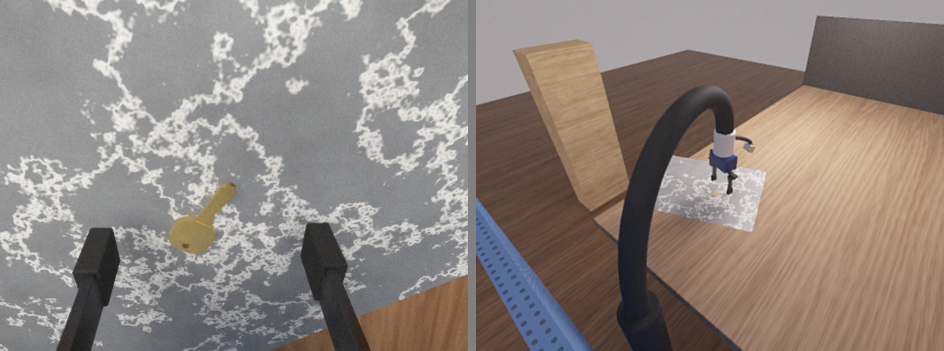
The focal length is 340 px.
What's the camera depth reading for the spot at (4, 142)? Answer in centimetres.
About 13.5 cm.
For this image, is the camera closer to the spot at (107, 95) or not, when compared with the spot at (142, 256)? Reply YES or NO.
YES.
So how far away from us is the spot at (239, 61) in this picture? Answer in centimetres.
About 12.3 cm.
Give the depth of the key seen at (200, 224) relative to the camera. Answer in centimetres.
About 16.3 cm.
